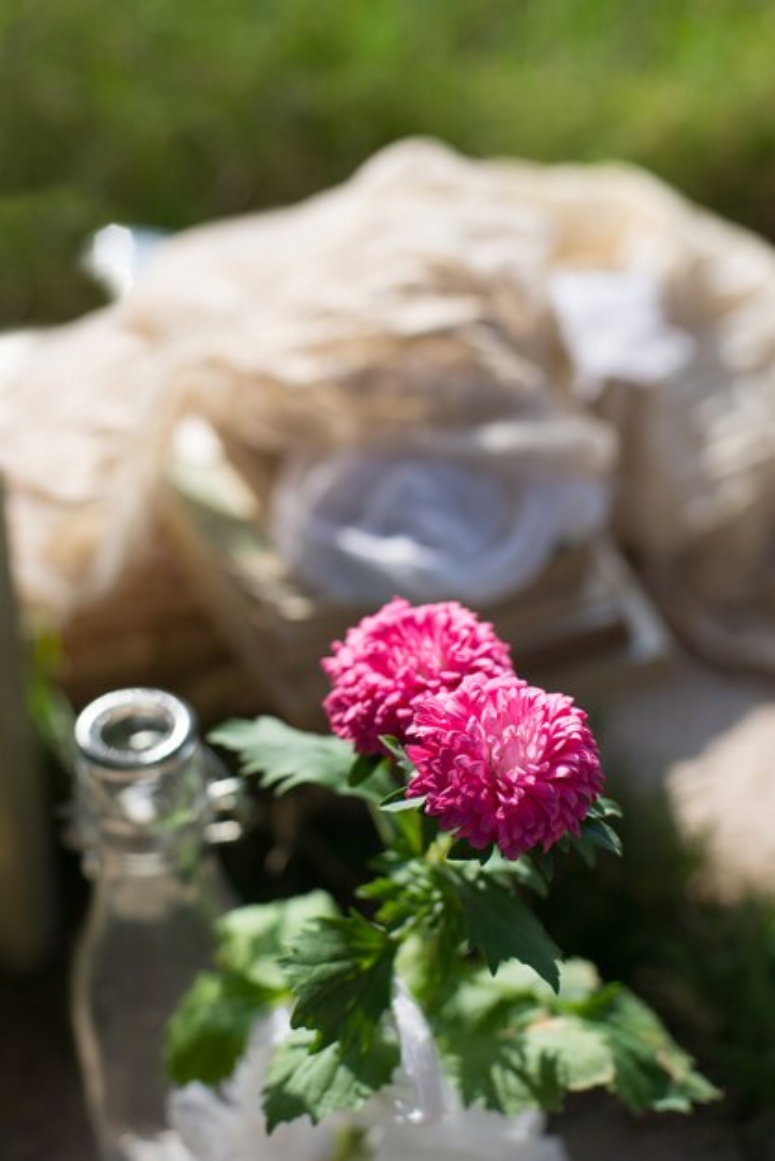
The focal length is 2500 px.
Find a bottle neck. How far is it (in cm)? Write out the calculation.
Pixel: (139, 787)
Endpoints: (134, 690), (147, 878)
Apparent size = √((147 - 134)² + (878 - 690)²) = 188 px
True size ≈ 5.8 cm
Distance = focal length × true size / apparent size = 2500 × 5.8 / 188 = 77.1 cm
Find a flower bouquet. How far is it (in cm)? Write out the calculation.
Pixel: (429, 911)
Endpoints: (406, 1156), (451, 605)
Apparent size = √((451 - 406)² + (1156 - 605)²) = 553 px
True size ≈ 15.3 cm
Distance = focal length × true size / apparent size = 2500 × 15.3 / 553 = 69.2 cm
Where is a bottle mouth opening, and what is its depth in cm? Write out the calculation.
Pixel: (134, 729)
Endpoints: (76, 735), (195, 722)
Apparent size = √((195 - 76)² + (735 - 722)²) = 120 px
True size ≈ 3.7 cm
Distance = focal length × true size / apparent size = 2500 × 3.7 / 120 = 77.1 cm
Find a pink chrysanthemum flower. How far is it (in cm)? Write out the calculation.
Pixel: (505, 763)
Endpoints: (412, 729), (596, 796)
Apparent size = √((596 - 412)² + (796 - 729)²) = 196 px
True size ≈ 4.7 cm
Distance = focal length × true size / apparent size = 2500 × 4.7 / 196 = 59.9 cm
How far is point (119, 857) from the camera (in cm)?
80.6
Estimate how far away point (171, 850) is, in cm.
80.2
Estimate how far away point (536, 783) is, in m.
0.595
